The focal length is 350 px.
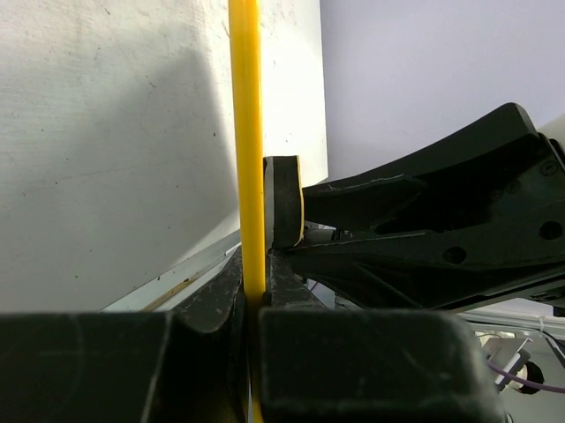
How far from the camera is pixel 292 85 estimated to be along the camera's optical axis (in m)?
0.580

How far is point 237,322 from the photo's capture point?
8.3 cm

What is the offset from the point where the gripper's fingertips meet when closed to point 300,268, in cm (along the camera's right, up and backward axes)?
(1.7, -0.9, -1.7)

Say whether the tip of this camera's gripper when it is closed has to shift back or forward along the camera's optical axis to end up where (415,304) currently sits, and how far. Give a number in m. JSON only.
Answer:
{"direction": "forward", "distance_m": 0.022}

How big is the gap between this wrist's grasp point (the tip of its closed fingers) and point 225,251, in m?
0.257

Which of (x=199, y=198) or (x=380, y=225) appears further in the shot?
(x=199, y=198)

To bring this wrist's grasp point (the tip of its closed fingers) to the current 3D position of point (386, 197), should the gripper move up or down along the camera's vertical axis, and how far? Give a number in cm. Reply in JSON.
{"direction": "up", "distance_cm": 2.5}

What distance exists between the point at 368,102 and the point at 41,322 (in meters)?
0.819

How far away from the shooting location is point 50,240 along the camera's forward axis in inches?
8.11

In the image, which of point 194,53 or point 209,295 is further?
point 194,53

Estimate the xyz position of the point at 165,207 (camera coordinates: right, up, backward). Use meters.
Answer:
(-0.096, 0.006, -0.300)

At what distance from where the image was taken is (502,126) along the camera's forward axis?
15.4 centimetres

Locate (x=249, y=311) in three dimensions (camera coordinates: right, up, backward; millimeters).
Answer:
(-7, -27, -97)

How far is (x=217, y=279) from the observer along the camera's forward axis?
10.4 cm

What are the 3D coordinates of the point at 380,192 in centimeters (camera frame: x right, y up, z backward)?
(5.2, 1.1, -17.2)

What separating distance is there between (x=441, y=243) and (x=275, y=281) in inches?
3.29

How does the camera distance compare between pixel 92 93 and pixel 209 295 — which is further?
pixel 92 93

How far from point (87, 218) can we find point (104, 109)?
7.6 centimetres

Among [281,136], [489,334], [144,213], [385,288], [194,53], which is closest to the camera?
[385,288]

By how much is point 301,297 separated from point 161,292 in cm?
24.1

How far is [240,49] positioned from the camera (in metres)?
0.066

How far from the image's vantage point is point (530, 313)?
30.04 inches

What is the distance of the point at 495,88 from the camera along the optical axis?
2.253 ft

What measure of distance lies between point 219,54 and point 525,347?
864 mm

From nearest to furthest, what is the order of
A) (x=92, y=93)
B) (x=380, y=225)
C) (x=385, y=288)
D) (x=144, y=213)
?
(x=385, y=288) < (x=380, y=225) < (x=92, y=93) < (x=144, y=213)

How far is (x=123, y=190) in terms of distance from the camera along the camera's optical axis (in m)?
0.255

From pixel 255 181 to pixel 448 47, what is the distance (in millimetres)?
788
